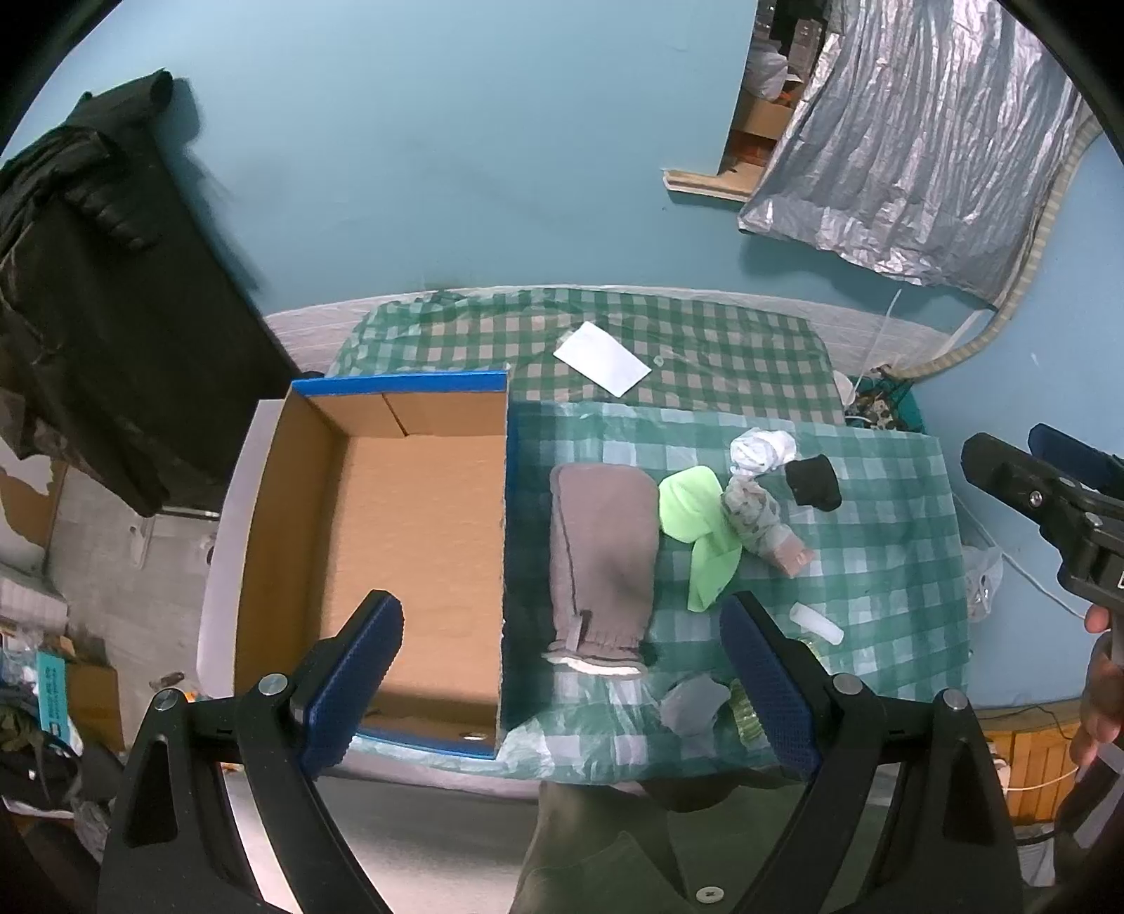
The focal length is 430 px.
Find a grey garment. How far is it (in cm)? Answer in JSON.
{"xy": [605, 556], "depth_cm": 36.8}
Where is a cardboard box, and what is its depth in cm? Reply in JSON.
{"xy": [394, 535], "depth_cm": 40.8}
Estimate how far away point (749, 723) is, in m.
0.321
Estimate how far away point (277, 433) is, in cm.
33.8
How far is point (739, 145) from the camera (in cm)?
63.9
